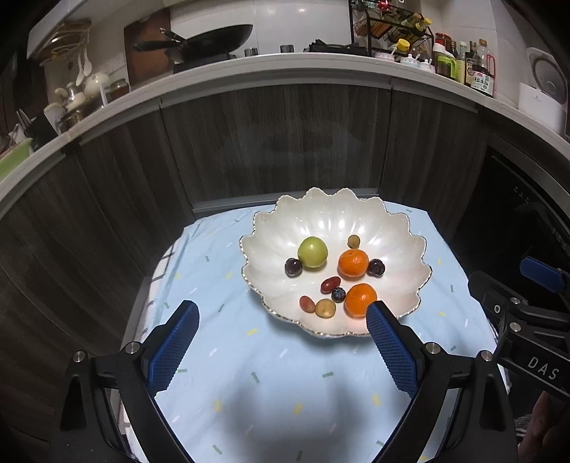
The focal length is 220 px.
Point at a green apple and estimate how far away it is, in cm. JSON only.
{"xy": [312, 252], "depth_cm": 32.9}
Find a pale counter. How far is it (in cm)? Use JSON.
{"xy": [270, 64], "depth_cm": 36.2}
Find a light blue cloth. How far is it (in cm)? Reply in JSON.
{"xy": [249, 391], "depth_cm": 22.3}
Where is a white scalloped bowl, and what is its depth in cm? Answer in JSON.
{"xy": [338, 213], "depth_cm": 40.5}
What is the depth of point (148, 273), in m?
0.87
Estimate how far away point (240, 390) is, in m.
0.22
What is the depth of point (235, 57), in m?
0.51
